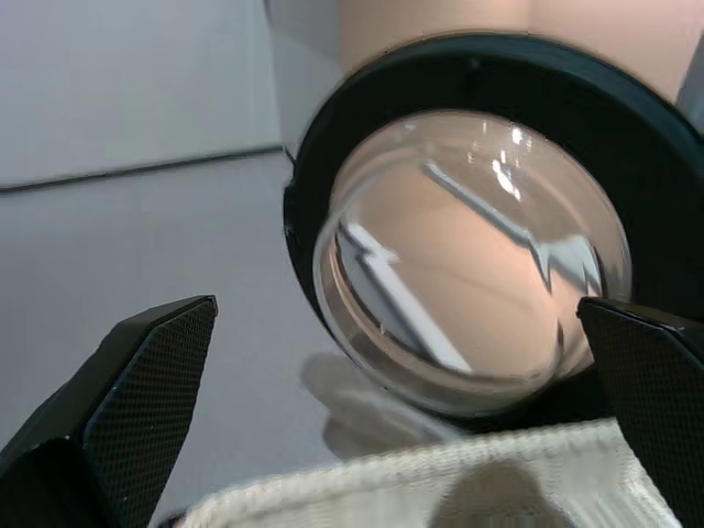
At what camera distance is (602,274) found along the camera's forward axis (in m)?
0.324

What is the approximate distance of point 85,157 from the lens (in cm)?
157.1

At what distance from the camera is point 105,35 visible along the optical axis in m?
1.384

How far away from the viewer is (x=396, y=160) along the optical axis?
0.366m

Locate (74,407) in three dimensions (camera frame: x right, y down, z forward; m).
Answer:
(-0.041, 0.021, 0.063)

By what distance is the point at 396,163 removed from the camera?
36.6cm

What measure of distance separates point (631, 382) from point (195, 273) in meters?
1.090

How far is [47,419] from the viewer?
2.42 inches

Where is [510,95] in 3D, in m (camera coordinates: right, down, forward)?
(0.115, -0.124, 0.306)

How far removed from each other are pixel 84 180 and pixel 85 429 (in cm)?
179.9

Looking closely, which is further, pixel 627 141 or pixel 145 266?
pixel 145 266

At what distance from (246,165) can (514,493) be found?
158.0cm

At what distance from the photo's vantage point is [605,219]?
31.1 cm

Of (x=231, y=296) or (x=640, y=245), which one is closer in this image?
(x=640, y=245)

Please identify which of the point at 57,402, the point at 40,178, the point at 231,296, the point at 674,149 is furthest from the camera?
the point at 40,178

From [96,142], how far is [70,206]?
0.970 ft

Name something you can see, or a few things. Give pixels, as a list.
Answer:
- round glass porthole door (473, 264)

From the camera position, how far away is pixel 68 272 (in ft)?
3.590
